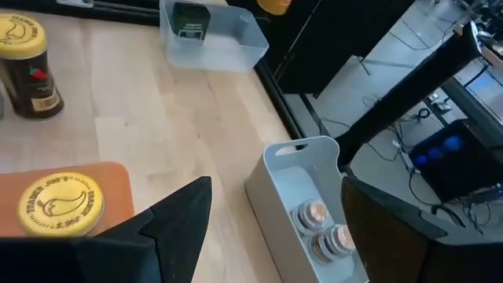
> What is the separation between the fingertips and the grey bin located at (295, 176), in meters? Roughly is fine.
0.31 m.
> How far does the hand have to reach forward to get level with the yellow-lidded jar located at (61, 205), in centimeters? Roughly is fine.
5 cm.
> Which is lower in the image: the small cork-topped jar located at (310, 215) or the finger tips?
The small cork-topped jar located at (310, 215).
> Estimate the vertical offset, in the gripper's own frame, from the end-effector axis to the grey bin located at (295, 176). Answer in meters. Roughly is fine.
Down: 0.14 m.
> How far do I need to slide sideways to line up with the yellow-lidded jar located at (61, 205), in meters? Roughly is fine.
Left: 0.14 m.
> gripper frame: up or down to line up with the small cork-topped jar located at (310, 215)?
Down.
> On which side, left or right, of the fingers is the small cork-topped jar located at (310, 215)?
Right.
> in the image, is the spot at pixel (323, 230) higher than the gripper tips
No.
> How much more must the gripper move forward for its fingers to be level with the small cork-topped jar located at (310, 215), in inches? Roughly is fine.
7 in.
